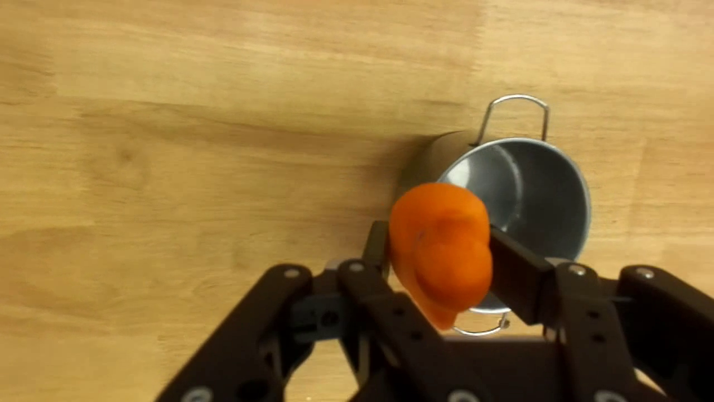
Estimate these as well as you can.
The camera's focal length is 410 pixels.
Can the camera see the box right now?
No.
Where in the image can you see a round silver metal pot?
(535, 193)
distance camera the point at (216, 250)
[mm]
The depth is 267mm.
